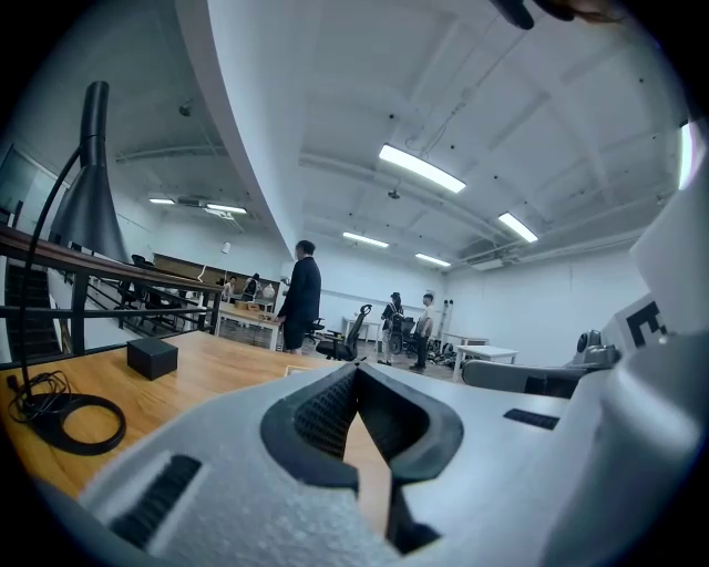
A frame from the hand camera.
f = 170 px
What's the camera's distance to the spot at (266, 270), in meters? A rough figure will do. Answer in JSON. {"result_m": 4.85}
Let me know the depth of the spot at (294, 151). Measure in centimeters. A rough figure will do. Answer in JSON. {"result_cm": 213}
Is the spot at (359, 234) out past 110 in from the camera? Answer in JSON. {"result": true}
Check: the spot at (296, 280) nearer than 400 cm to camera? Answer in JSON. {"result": true}
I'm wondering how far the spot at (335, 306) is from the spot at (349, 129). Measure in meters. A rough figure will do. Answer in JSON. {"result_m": 4.57}
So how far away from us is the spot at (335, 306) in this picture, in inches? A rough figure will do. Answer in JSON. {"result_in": 210}
